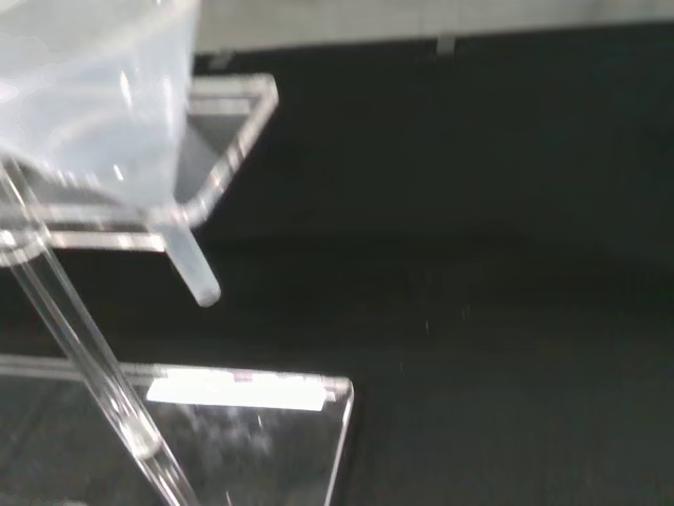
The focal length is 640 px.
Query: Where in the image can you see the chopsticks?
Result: Not visible.
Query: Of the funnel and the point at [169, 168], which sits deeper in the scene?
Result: point at [169, 168]
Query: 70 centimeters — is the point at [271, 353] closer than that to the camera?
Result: Yes.
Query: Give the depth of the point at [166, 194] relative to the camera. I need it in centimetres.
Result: 17.2
